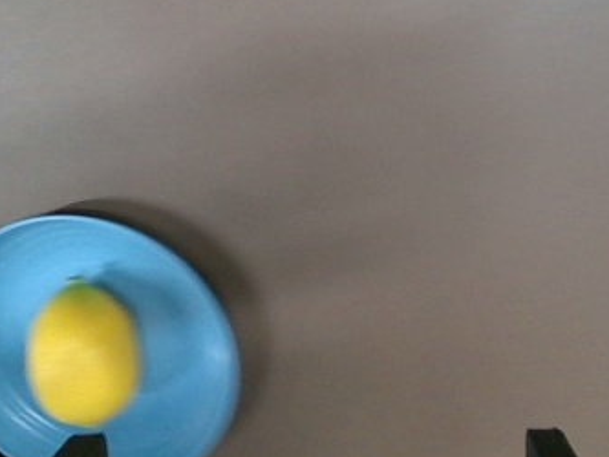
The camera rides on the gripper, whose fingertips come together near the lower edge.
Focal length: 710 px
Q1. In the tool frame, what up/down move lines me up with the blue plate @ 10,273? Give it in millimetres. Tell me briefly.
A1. Move the gripper 30 millimetres down.

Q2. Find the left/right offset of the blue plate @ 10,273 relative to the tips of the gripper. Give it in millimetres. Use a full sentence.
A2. Measured left/right from the fingertips, the blue plate @ 10,273 sits 214 millimetres to the left.

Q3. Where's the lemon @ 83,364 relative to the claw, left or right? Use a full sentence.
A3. With the gripper as reference, the lemon @ 83,364 sits to the left.

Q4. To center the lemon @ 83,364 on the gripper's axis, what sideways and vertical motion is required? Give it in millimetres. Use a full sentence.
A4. The gripper should go 153 millimetres to the left and 75 millimetres down.

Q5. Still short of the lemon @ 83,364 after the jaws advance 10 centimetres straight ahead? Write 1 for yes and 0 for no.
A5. 1

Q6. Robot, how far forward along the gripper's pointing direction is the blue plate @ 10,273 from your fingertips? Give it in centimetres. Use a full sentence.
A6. Only counting the approach direction, the blue plate @ 10,273 is forward of the fingertip plane by 28.5 centimetres.

